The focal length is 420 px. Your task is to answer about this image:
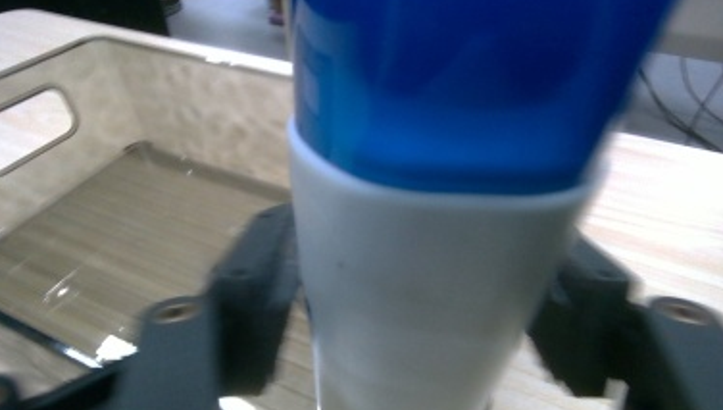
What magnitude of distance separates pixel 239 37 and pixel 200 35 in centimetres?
19.4

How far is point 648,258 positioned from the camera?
226 millimetres

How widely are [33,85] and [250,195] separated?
0.420 feet

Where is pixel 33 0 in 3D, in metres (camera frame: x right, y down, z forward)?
(-0.865, -0.538, 1.099)

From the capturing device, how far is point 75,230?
0.779ft

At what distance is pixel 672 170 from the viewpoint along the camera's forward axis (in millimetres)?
284

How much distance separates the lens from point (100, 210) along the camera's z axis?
249 millimetres

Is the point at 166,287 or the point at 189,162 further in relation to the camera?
the point at 189,162

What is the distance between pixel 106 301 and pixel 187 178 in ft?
0.307

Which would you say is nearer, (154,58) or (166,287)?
(166,287)

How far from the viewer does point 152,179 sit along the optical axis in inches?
10.60

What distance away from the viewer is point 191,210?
0.820 ft

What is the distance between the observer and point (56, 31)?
45.4 centimetres

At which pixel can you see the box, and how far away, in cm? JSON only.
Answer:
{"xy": [100, 216], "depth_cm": 24.5}

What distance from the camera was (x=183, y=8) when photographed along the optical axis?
2304mm

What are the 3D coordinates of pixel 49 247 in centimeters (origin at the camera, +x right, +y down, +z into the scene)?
(-17.1, 2.3, 22.8)

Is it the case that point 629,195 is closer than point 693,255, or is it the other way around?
point 693,255

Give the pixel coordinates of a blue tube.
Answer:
[454, 70]

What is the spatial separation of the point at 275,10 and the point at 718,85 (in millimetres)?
1910

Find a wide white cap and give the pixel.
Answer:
(435, 291)
